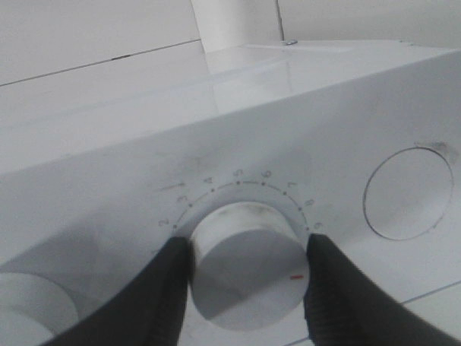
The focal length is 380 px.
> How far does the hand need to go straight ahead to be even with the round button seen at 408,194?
Approx. 21 mm.
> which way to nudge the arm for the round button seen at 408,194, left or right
Right, I think.
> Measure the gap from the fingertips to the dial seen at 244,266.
Around 13 mm to the dial seen at 244,266.
